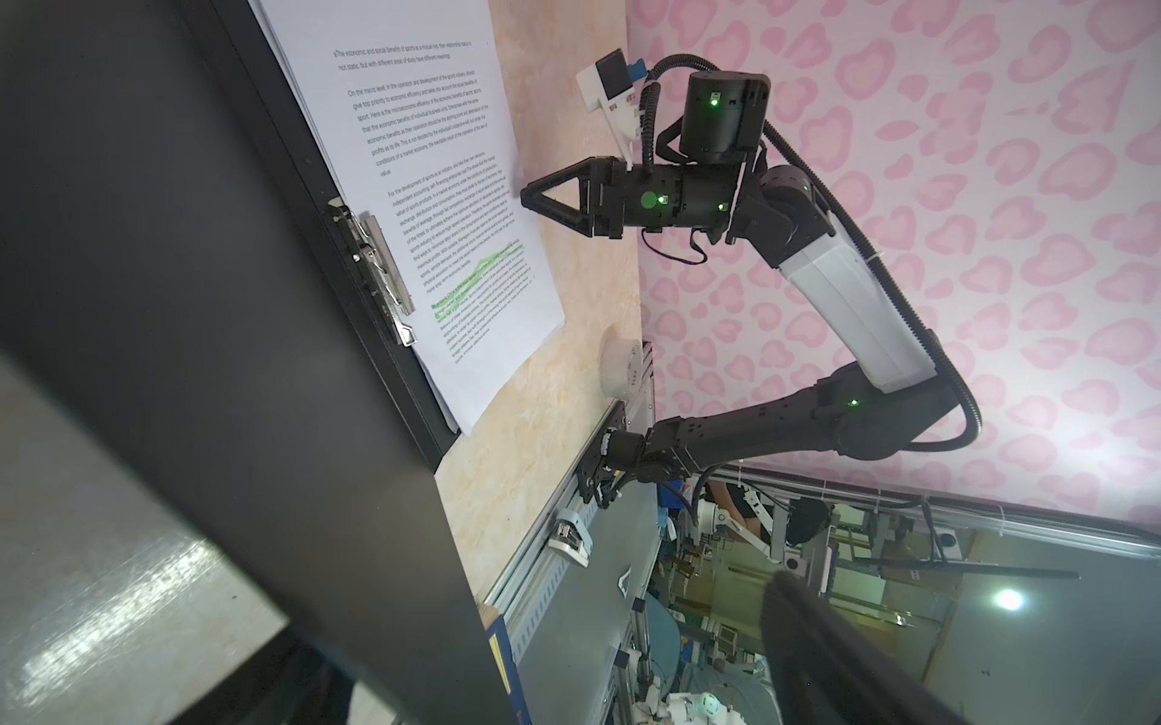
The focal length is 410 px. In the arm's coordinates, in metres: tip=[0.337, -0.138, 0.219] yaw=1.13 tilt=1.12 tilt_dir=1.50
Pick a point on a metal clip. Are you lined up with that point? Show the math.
Metal clip: pixel (376, 270)
Going straight down, the gripper lands at: (161, 450)
Gap right in the picture: about 0.116 m
Gap up in the picture: about 0.085 m
Picture right, in the arm's axes = (cos(yaw), sin(yaw)) = (cos(1.13), sin(1.13)) = (0.427, 0.904)
Picture up, in the arm's axes = (-sin(yaw), cos(yaw)) = (-0.904, 0.427)
Move = gap right * picture right + gap up * picture up = 0.116 * (0.427, 0.904) + 0.085 * (-0.904, 0.427) = (-0.027, 0.141) m
Target = tip + move = (0.337, -0.138) + (-0.027, 0.141) = (0.310, 0.003) m
Length of the move = sqrt((-0.027)^2 + 0.141^2) = 0.144 m
Lined up (within 0.02 m)? 0.144 >= 0.02, so no
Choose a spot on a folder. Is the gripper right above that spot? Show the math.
Folder: pixel (385, 351)
Going straight down, the gripper lands at: (161, 450)
Gap right in the picture: about 0.126 m
Gap up in the picture: about 0.032 m
Picture right, in the arm's axes = (cos(yaw), sin(yaw)) = (cos(1.13), sin(1.13)) = (0.427, 0.904)
Picture up, in the arm's axes = (-sin(yaw), cos(yaw)) = (-0.904, 0.427)
Move = gap right * picture right + gap up * picture up = 0.126 * (0.427, 0.904) + 0.032 * (-0.904, 0.427) = (0.025, 0.128) m
Target = tip + move = (0.337, -0.138) + (0.025, 0.128) = (0.362, -0.010) m
Length of the move = sqrt(0.025^2 + 0.128^2) = 0.130 m
Lined up (within 0.02 m)? 0.130 >= 0.02, so no
